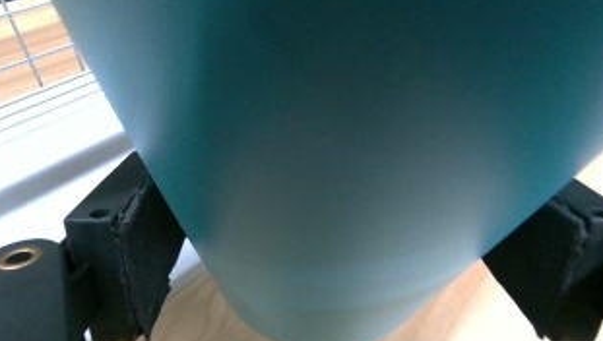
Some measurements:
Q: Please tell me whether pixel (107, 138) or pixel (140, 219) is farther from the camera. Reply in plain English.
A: Between pixel (107, 138) and pixel (140, 219), the one lying at greater depth is pixel (107, 138).
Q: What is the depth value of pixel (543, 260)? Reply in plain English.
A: Pixel (543, 260) sits 3.1 inches from the camera.
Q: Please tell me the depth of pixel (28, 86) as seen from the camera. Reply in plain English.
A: From where the picture was taken, pixel (28, 86) is about 10.6 inches away.
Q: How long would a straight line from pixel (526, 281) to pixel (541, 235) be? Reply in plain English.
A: Going straight from pixel (526, 281) to pixel (541, 235) covers 0.4 inches.
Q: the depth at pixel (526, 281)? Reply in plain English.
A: In this image, the depth of pixel (526, 281) is roughly 3.3 inches.
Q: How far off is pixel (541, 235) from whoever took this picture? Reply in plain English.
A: The z-distance from the camera to pixel (541, 235) is 3.1 inches.
